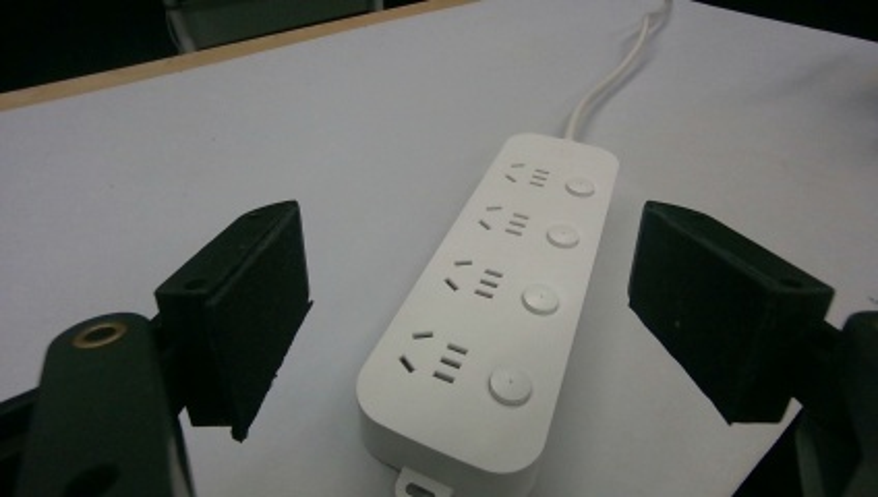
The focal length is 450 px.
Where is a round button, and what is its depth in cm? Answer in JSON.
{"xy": [510, 386], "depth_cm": 15.9}
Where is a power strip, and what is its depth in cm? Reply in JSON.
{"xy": [462, 375], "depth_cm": 16.5}
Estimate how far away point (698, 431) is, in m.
0.177
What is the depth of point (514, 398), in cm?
15.5
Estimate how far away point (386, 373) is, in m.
0.166
